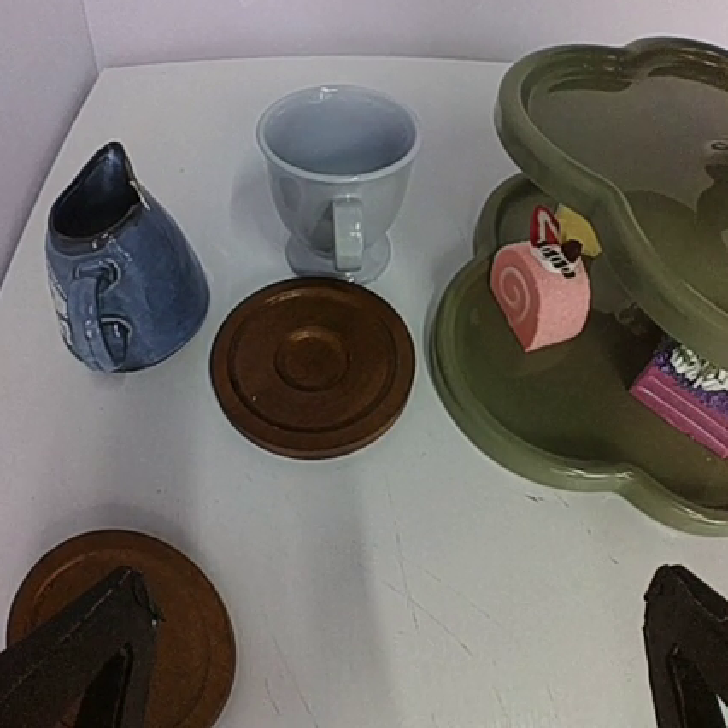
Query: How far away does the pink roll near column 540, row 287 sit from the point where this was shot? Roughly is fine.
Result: 0.30 meters
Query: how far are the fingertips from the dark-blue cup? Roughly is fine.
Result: 0.23 meters
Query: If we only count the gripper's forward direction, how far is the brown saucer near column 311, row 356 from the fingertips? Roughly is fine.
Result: 0.21 meters
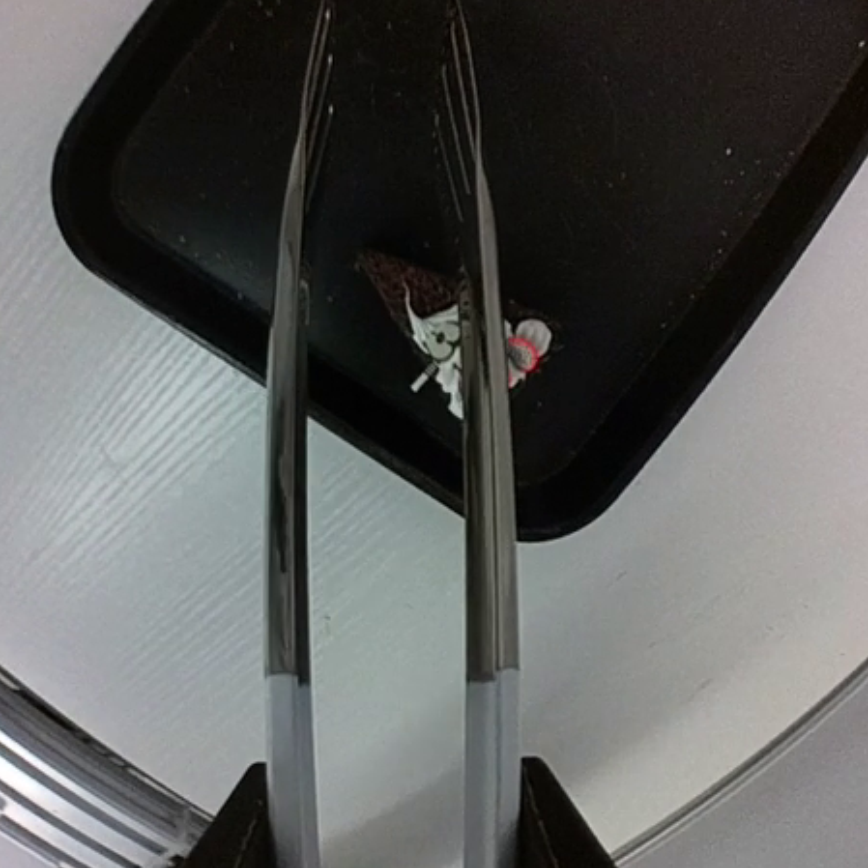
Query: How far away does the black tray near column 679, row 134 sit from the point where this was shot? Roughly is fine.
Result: 0.23 meters
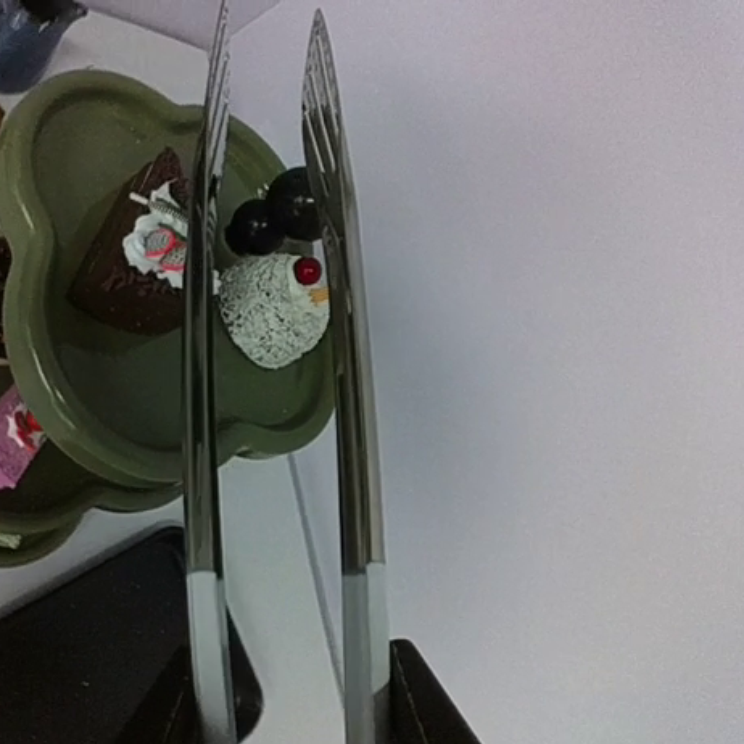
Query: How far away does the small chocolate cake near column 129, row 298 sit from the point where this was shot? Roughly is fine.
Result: 0.20 meters
